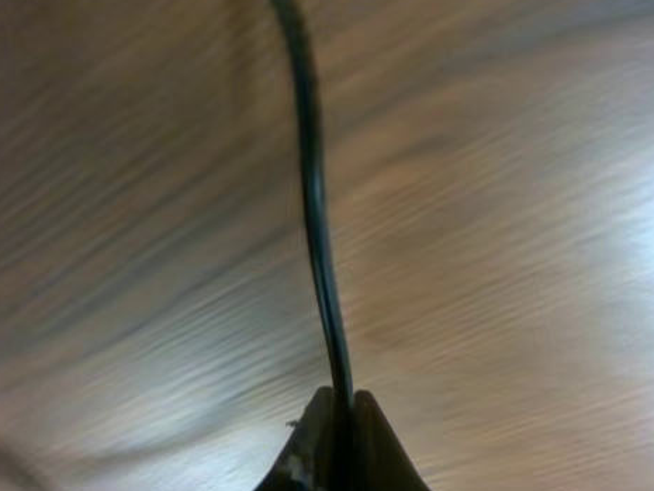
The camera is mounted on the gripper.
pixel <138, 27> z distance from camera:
87mm
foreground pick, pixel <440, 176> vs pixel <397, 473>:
Pixel <397, 473>
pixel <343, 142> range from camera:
88mm
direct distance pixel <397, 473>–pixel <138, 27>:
88mm
